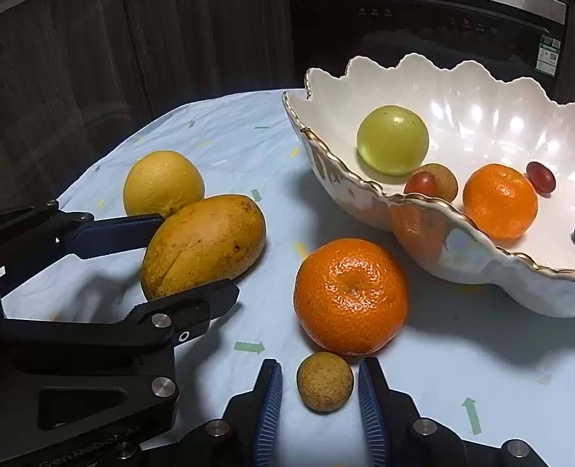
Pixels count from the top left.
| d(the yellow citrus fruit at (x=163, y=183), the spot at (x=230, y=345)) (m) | 0.096 |
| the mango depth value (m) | 0.146 |
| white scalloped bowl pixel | (x=546, y=281) |
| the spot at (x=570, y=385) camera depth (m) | 0.087 |
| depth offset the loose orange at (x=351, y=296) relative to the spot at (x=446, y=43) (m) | -0.393 |
